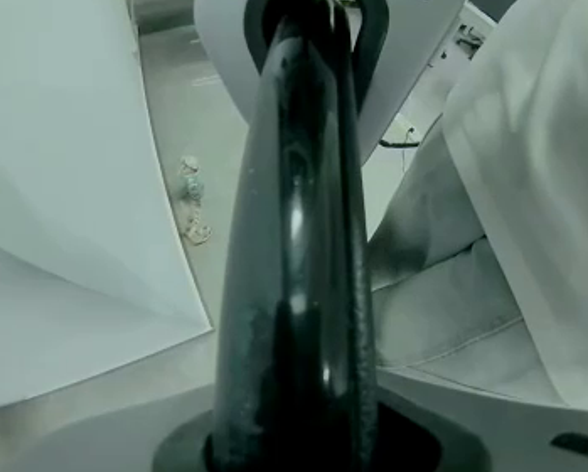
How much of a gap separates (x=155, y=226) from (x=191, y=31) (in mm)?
1695

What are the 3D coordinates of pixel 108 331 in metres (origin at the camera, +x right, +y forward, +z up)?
(-0.628, 0.730, -0.314)

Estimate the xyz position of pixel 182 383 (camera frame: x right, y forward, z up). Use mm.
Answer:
(-409, 808, -528)

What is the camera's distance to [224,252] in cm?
102.3

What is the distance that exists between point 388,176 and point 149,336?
1.313m

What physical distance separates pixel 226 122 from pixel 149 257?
820 millimetres

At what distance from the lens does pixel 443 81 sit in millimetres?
1829

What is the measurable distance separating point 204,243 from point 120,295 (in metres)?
0.376

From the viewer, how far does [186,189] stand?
43.11 inches

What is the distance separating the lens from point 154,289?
816mm

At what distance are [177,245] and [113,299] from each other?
29.5 cm

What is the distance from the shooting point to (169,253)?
2.854 ft

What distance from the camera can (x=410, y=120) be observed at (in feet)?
4.935

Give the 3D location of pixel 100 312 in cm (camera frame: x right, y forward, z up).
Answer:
(-66.7, 74.5, -25.6)

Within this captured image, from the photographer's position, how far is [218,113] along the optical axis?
4.259 feet

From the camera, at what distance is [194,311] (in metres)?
0.826

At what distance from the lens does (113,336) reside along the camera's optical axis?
730 mm
